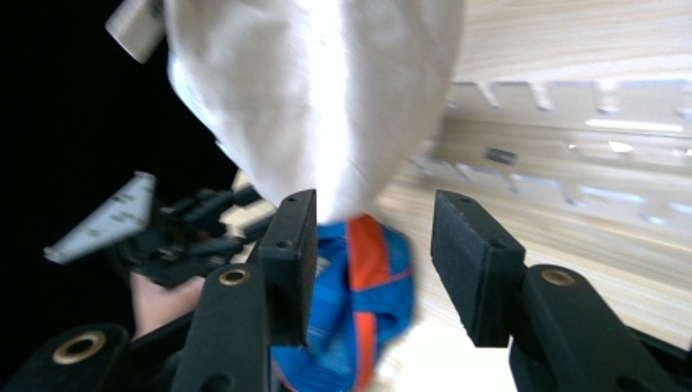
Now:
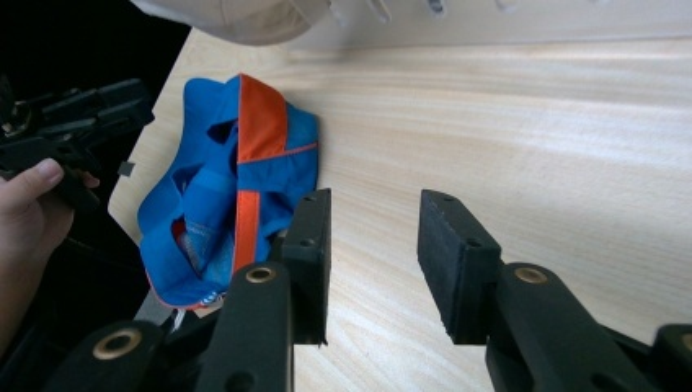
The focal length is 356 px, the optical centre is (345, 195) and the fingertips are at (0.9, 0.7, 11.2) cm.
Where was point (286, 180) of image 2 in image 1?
[392, 301]
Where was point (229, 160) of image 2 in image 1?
[339, 279]
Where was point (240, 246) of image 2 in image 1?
[361, 354]
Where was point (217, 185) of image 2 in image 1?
[330, 298]
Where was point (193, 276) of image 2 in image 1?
[309, 363]
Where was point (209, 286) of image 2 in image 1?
[326, 373]
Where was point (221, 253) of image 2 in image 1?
[332, 346]
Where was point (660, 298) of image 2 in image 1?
out of view
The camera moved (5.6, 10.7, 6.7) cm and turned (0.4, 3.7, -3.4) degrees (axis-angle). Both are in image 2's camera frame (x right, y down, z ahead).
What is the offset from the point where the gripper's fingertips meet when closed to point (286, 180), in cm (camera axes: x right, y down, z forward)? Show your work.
Match in image 1: (392, 301)
Lens distortion: small
Corrected for the turn = (392, 301) rotated by (-0.4, -3.7, 3.4) degrees = (362, 305)
Shift in y = 305 − 180 = 125 px
Pixels from centre = 305 − 195 = 110 px
Depth = (focal length × move down − pixels from centre × move ahead) / shift = (356 × 10.7 − 110 × 6.7) / 125 = (3809.2 − 737) / 125 = 3072.2 / 125 = 24.6 cm
Right of the camera = (x − centre x) × depth / focal length = (286 − 345) × 24.6 / 356 = -4.1 cm
Down from the camera = (y − centre y) × depth / focal length = (180 − 195) × 24.6 / 356 = -1.0 cm
Offset = (right, down, depth) − fingertips = (-4.1, -1.0, 24.6) − (0.9, 0.7, 11.2) = (-5.0, -1.7, 13.4) cm
Is that point where the fingertips would close? no
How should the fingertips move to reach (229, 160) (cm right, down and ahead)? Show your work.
Match in image 1: (339, 279)
Lens distortion: small
Corrected for the turn = (339, 279) rotated by (-0.4, -3.7, 3.4) degrees = (311, 281)
Shift in y = 281 − 160 = 121 px
Pixels from centre = 281 − 195 = 86 px
Depth = (focal length × move down − pixels from centre × move ahead) / shift = (356 × 10.7 − 86 × 6.7) / 121 = (3809.2 − 576.2) / 121 = 3233 / 121 = 26.7 cm
Right of the camera = (x − centre x) × depth / focal length = (229 − 345) × 26.7 / 356 = -8.7 cm
Down from the camera = (y − centre y) × depth / focal length = (160 − 195) × 26.7 / 356 = -2.6 cm
Offset = (right, down, depth) − fingertips = (-8.7, -2.6, 26.7) − (0.9, 0.7, 11.2) = (-9.6, -3.3, 15.5) cm
Is that point where the fingertips would close? no
